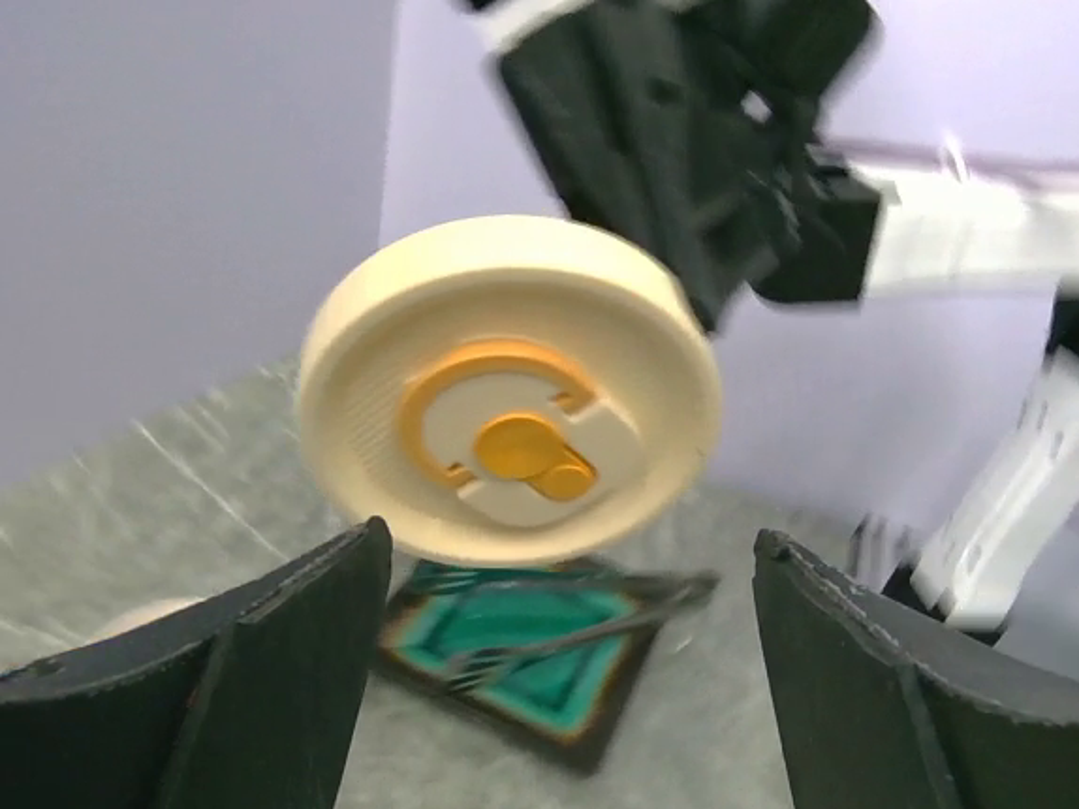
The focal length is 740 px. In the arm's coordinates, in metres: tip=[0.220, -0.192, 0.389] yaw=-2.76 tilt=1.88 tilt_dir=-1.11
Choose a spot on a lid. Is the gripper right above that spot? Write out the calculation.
Lid: pixel (508, 386)
Going straight down, the gripper lands: below the picture
Offset right in the picture ≈ -0.020 m
Offset up in the picture ≈ 0.052 m
Picture right, in the arm's axes = (cos(yaw), sin(yaw)) = (cos(-2.76), sin(-2.76)) = (-0.928, -0.372)
Picture up, in the arm's axes = (-sin(yaw), cos(yaw)) = (0.372, -0.928)
Move = offset right × picture right + offset up × picture up = -0.020 × (-0.928, -0.372) + 0.052 × (0.372, -0.928) = (0.038, -0.041) m
Target = tip + move = (0.220, -0.192) + (0.038, -0.041) = (0.258, -0.233) m
Distance to move = √(0.038² + (-0.041)²) = 0.056 m
Lined up (within 0.02 m)? 0.056 ≥ 0.02, so no
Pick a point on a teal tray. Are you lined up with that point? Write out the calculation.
Teal tray: pixel (485, 695)
Going straight down, the gripper lands: below the picture
Offset right in the picture ≈ 0.002 m
Offset up in the picture ≈ 0.250 m
Picture right, in the arm's axes = (cos(yaw), sin(yaw)) = (cos(-2.76), sin(-2.76)) = (-0.928, -0.372)
Picture up, in the arm's axes = (-sin(yaw), cos(yaw)) = (0.372, -0.928)
Move = offset right × picture right + offset up × picture up = 0.002 × (-0.928, -0.372) + 0.250 × (0.372, -0.928) = (0.091, -0.233) m
Target = tip + move = (0.220, -0.192) + (0.091, -0.233) = (0.311, -0.425) m
Distance to move = √(0.091² + (-0.233)²) = 0.250 m
Lined up (within 0.02 m)? 0.250 ≥ 0.02, so no
